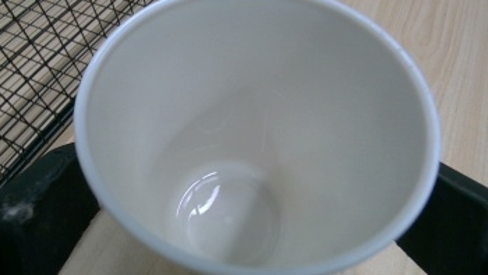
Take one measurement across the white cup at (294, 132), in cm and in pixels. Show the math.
Actual size ≈ 7.0 cm
Endpoints: (75, 132), (438, 132)
Apparent size = 438 − 75 = 363 px
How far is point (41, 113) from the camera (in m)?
0.18
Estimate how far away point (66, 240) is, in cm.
7.4
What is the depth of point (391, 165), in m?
0.07
